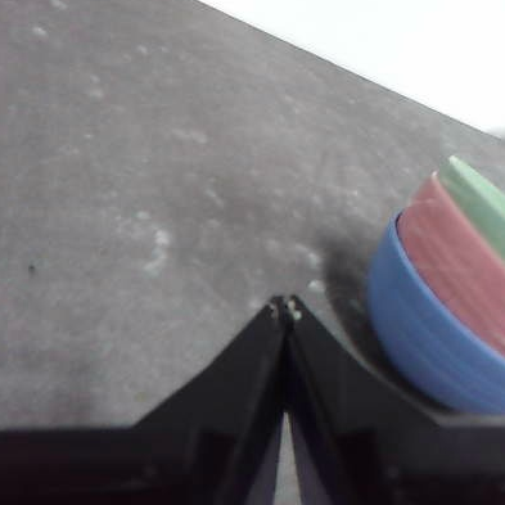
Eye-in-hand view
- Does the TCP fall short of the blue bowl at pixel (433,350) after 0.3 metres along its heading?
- No.
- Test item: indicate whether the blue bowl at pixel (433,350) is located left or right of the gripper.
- Right.
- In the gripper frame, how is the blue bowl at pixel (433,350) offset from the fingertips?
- Right 0.082 metres; down 0.119 metres; forward 0.156 metres.
